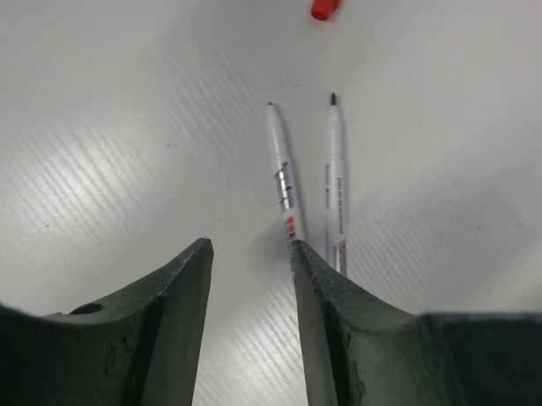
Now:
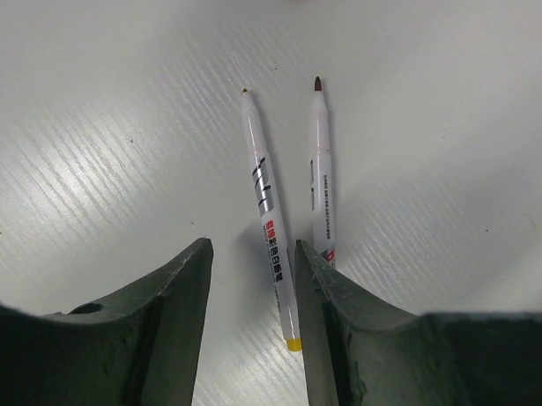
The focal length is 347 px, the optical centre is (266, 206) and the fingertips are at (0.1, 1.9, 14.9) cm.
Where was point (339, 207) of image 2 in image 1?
[350, 206]
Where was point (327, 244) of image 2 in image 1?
[340, 238]
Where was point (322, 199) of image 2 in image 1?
[336, 198]
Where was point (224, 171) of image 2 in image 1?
[250, 173]
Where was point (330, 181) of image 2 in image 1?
[343, 183]
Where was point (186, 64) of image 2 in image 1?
[218, 80]
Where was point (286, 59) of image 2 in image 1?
[306, 77]
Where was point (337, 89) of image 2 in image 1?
[351, 104]
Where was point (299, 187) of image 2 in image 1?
[315, 187]
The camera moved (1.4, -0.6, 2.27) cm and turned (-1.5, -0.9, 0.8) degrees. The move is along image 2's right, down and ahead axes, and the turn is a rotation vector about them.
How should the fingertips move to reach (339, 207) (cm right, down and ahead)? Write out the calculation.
Same point in image 1: (350, 206)
Lens distortion: small
Without the rotation = (350, 206) rotated by (1.5, 0.9, -0.8) degrees = (356, 196)
Disparity in x = 356 − 339 = 17 px
Pixels from centre = 356 − 266 = 90 px
Depth = (focal length × move right − pixels from centre × move ahead) ÷ disparity = (347 × 1.4 − 90 × 2.27) ÷ 17 = (485.8 − 204.3) ÷ 17 = 281.5 ÷ 17 = 16.6 cm
Right of the camera = (x − centre x) × depth ÷ focal length = (339 − 266) × 16.6 ÷ 347 = 3.5 cm
Down from the camera = (y − centre y) × depth ÷ focal length = (207 − 206) × 16.6 ÷ 347 = 0.0 cm
From the fingertips = (right, down, depth) − fingertips = (3.5, 0.0, 16.6) − (0.1, 1.9, 14.9) = (3.4, -1.9, 1.7) cm
Between the fingers? no
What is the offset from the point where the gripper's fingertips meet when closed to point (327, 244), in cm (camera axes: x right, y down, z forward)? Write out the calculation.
Same point in image 1: (340, 238)
Lens distortion: small
Without the rotation = (340, 238) rotated by (1.5, 0.9, -0.8) degrees = (346, 228)
Disparity in x = 346 − 327 = 19 px
Pixels from centre = 346 − 266 = 80 px
Depth = (focal length × move right − pixels from centre × move ahead) ÷ disparity = (347 × 1.4 − 80 × 2.27) ÷ 19 = (485.8 − 181.6) ÷ 19 = 304.2 ÷ 19 = 16.0 cm
Right of the camera = (x − centre x) × depth ÷ focal length = (327 − 266) × 16.0 ÷ 347 = 2.8 cm
Down from the camera = (y − centre y) × depth ÷ focal length = (244 − 206) × 16.0 ÷ 347 = 1.8 cm
From the fingertips = (right, down, depth) − fingertips = (2.8, 1.8, 16.0) − (0.1, 1.9, 14.9) = (2.7, -0.1, 1.1) cm
Between the fingers? maybe
